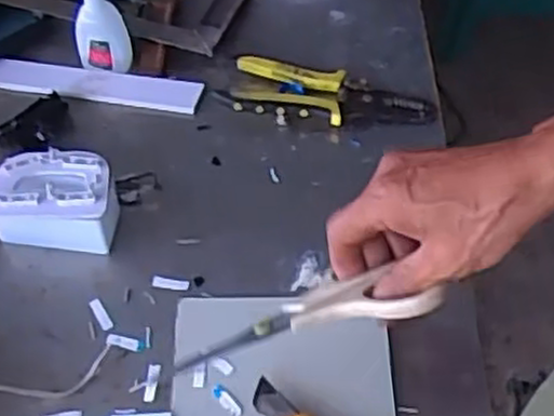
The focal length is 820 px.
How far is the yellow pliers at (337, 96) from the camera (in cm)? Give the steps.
Opposite edges: (234, 83), (434, 118)
Physical span across the view ~ 16.5 cm
Apparent span = sqrt((434 - 234)**2 + (118 - 83)**2) = 203 px
Distance = focal length * physical span / apparent span = 820 * 16.5 / 203 = 66.7 cm
